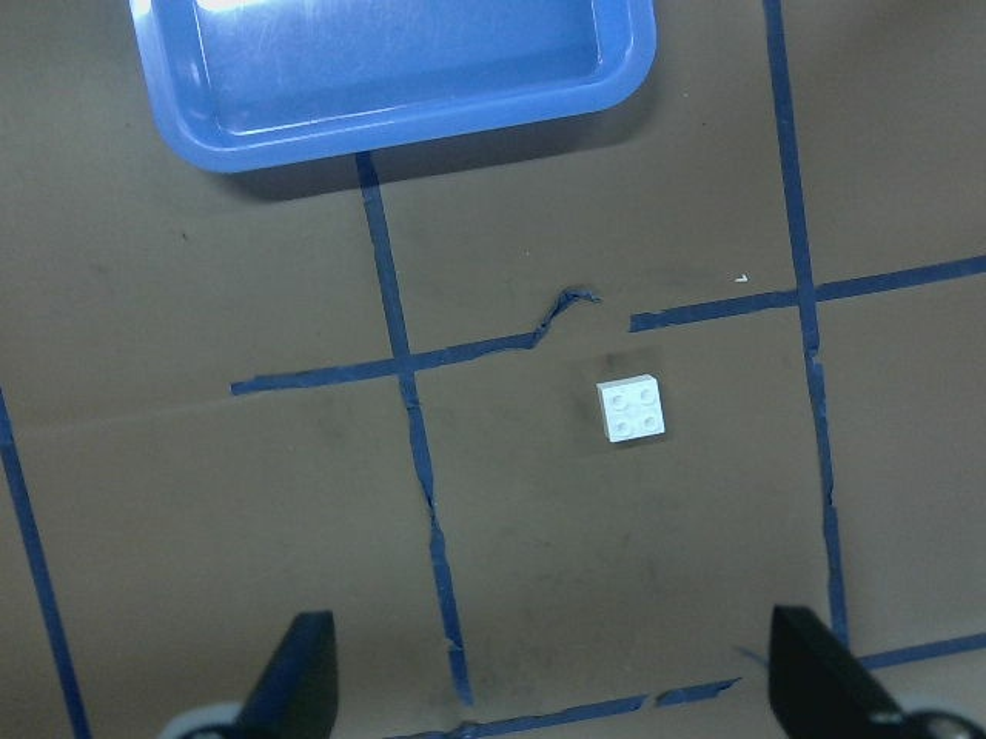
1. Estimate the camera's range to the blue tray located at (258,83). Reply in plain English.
The blue tray located at (258,83) appears at a camera distance of 39.7 cm.
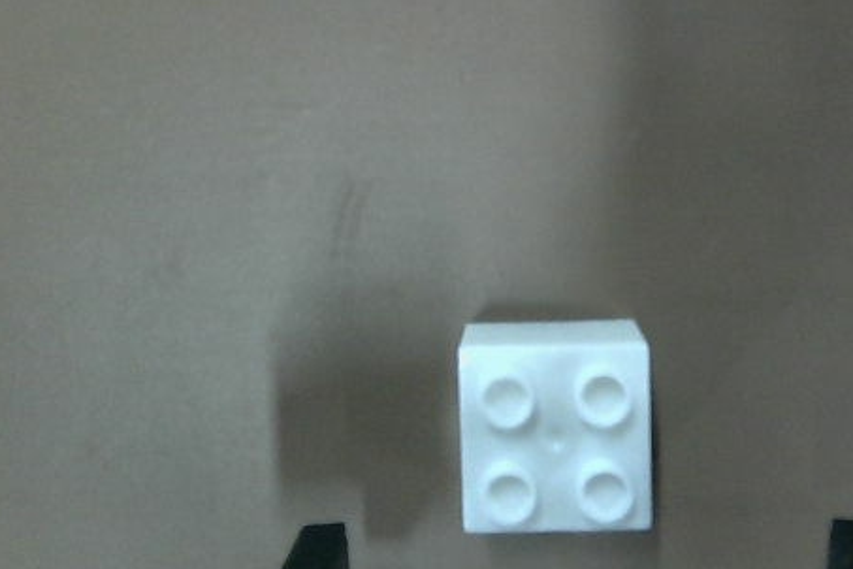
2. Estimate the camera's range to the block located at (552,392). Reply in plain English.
The block located at (552,392) appears at a camera distance of 15.0 cm.
